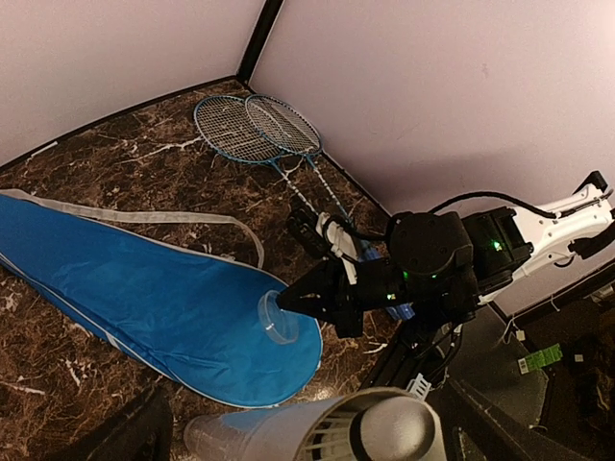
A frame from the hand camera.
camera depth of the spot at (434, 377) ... 56.8 cm.
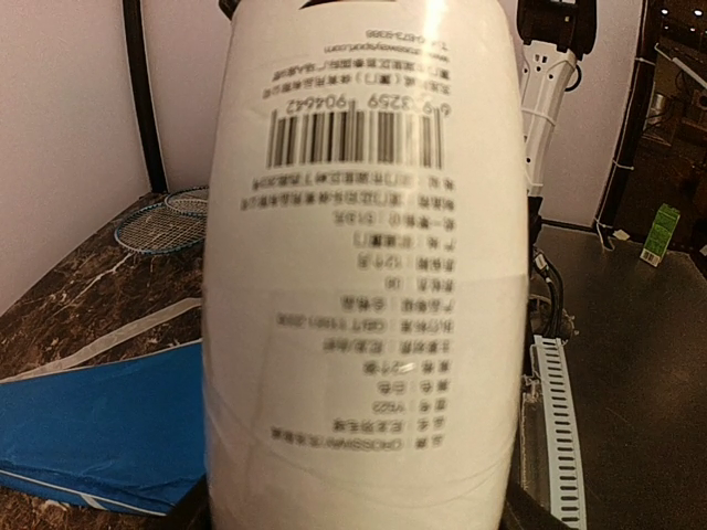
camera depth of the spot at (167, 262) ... 57.3 cm.
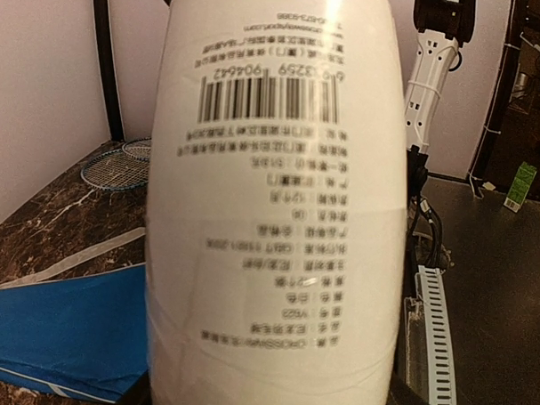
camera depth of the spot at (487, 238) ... 49.4 cm.
